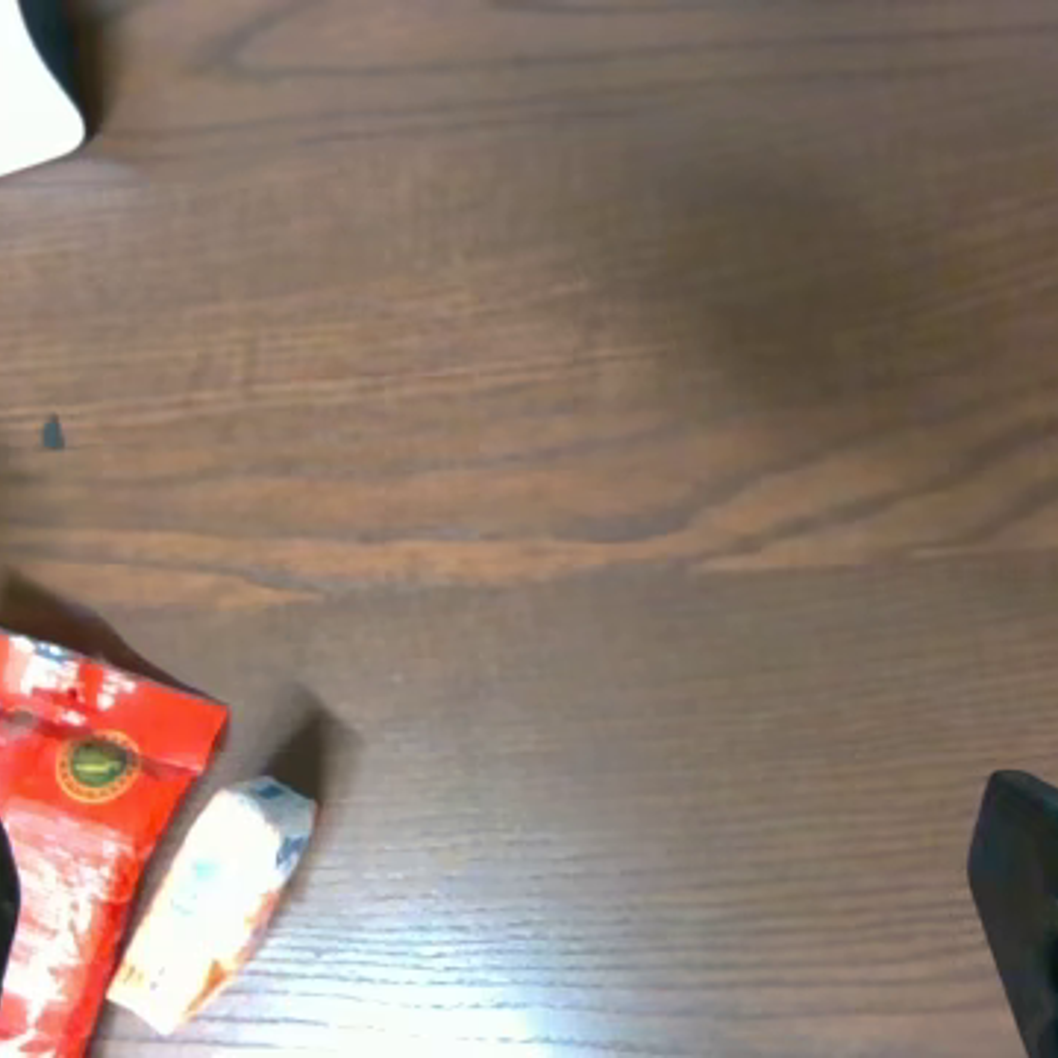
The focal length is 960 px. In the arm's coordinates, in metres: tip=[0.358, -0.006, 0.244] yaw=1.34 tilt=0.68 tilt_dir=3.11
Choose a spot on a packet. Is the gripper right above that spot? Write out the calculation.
Packet: at (72, 745)
Spot straight below the gripper: (584, 791)
Error right in the image ≈ -0.184 m
Error up in the image ≈ 0.014 m
Image right, in the arm's axes = (cos(yaw), sin(yaw)) = (cos(1.34), sin(1.34)) = (0.229, 0.973)
Image up, in the arm's axes = (-sin(yaw), cos(yaw)) = (-0.973, 0.229)
Move = error right × image right + error up × image up = -0.184 × (0.229, 0.973) + 0.014 × (-0.973, 0.229) = (-0.056, -0.176) m
New position = tip + move = (0.358, -0.006) + (-0.056, -0.176) = (0.302, -0.182) m
Length of the move = √((-0.056)² + (-0.176)²) = 0.185 m
Lined up (within 0.02 m)? 0.185 ≥ 0.02, so no
